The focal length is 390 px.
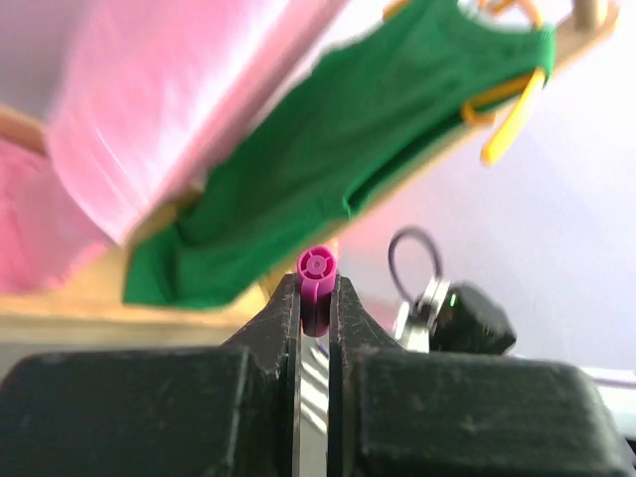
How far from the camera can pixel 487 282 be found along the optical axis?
2.697 feet

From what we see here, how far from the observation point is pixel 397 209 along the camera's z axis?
909 millimetres

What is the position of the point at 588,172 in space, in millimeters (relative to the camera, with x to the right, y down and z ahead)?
(506, -126, 720)

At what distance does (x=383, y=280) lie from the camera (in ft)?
3.059

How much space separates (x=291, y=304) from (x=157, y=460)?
0.262ft

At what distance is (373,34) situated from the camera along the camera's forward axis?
0.473 metres

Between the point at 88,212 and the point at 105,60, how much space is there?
0.179ft

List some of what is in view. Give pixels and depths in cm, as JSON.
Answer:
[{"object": "magenta pen cap", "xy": [318, 268], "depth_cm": 12.2}]

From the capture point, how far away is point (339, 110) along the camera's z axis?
0.443m

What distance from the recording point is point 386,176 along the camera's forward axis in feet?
1.074

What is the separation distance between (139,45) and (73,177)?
0.051 m

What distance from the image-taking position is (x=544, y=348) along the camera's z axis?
78.1 cm

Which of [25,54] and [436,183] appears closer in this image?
[25,54]

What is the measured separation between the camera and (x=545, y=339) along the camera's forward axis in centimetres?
77.8

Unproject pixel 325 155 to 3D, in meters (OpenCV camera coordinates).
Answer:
(0.007, -0.091, 0.419)

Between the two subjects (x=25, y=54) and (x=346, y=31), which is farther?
(x=346, y=31)

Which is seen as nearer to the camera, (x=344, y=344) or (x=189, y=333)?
(x=344, y=344)

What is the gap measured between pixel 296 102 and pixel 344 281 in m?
0.433
